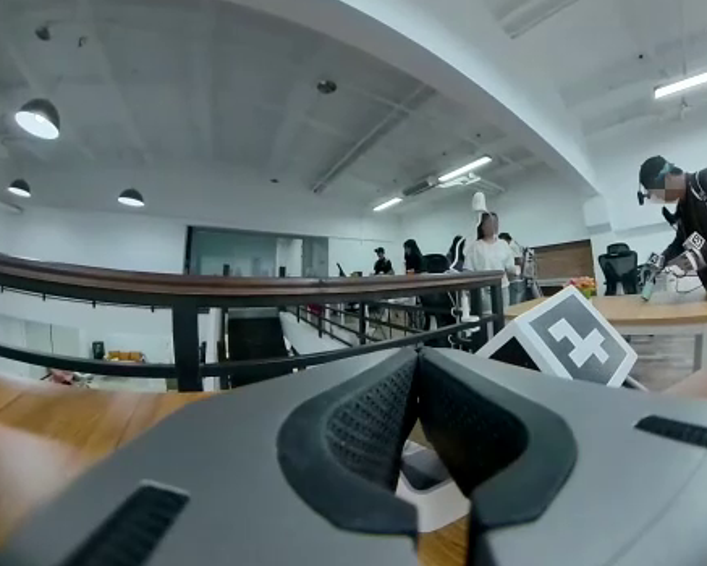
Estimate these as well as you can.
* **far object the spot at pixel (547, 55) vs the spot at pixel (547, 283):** the spot at pixel (547, 283)
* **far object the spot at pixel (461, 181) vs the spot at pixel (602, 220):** the spot at pixel (461, 181)
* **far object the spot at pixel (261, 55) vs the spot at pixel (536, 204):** the spot at pixel (536, 204)
